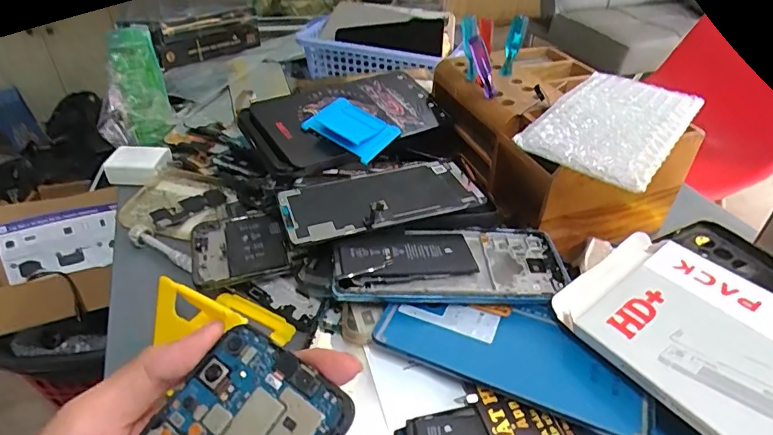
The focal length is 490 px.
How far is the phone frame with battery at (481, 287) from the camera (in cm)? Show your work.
Edge pixels: (333, 283), (567, 283)
Physical size ≈ 16.6 cm
Apparent size = 567 - 333 = 234 px
Depth = focal length * physical size / apparent size = 490 * 16.6 / 234 = 34.8 cm
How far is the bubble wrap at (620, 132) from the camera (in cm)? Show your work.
Edge pixels: (513, 139), (704, 102)
Physical size ≈ 14.9 cm
Apparent size = sqrt((704 - 513)^2 + (139 - 102)^2) = 195 px
Depth = focal length * physical size / apparent size = 490 * 14.9 / 195 = 37.4 cm
